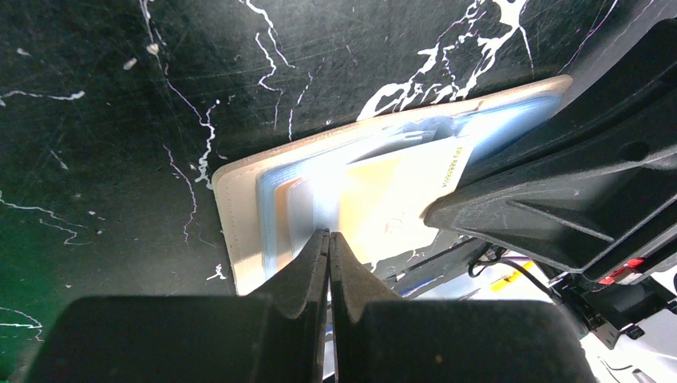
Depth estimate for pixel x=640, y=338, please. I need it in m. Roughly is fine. 0.33
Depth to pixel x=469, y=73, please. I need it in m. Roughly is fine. 0.12
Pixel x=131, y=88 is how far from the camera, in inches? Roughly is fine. 3
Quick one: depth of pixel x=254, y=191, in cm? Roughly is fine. 11
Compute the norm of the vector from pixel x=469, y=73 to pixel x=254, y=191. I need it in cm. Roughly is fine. 9
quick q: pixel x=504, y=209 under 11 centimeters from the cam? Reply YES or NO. NO
